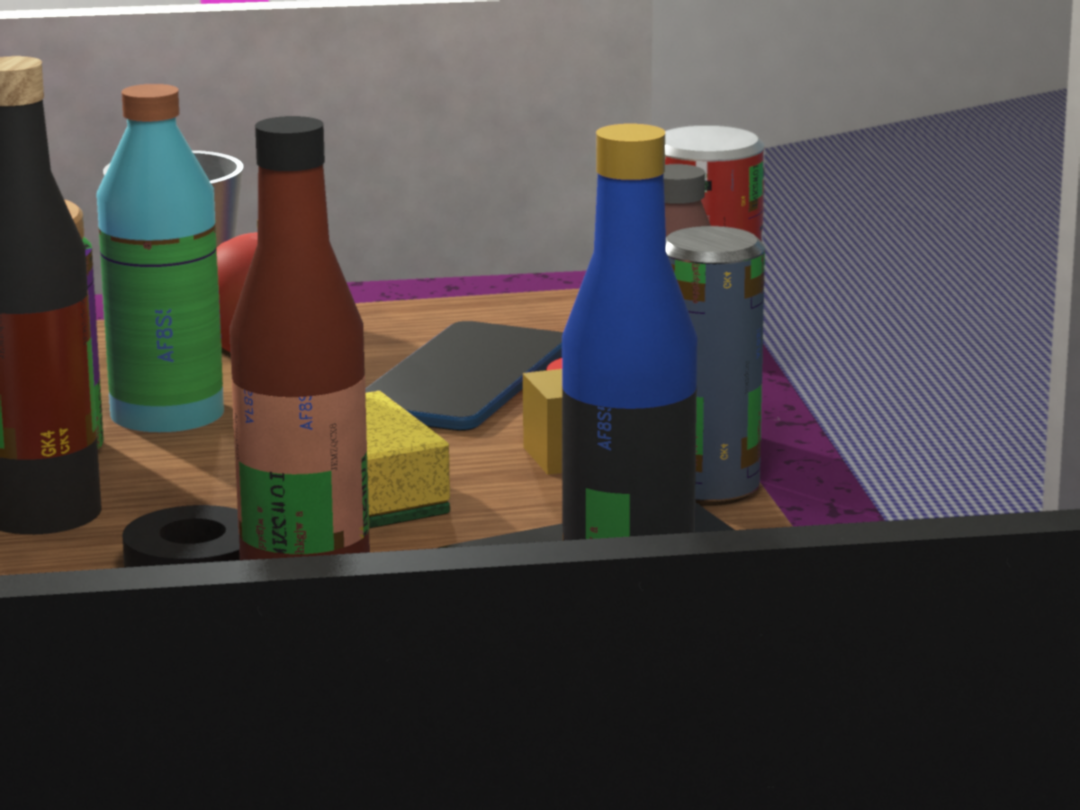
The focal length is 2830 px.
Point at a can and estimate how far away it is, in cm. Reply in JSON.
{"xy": [724, 355], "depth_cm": 140.0}
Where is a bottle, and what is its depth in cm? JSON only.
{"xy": [297, 366], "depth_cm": 124.3}
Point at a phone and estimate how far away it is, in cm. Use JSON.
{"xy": [468, 373], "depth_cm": 159.9}
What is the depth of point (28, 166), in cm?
135.3
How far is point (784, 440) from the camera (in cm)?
151.9
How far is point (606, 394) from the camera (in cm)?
123.2
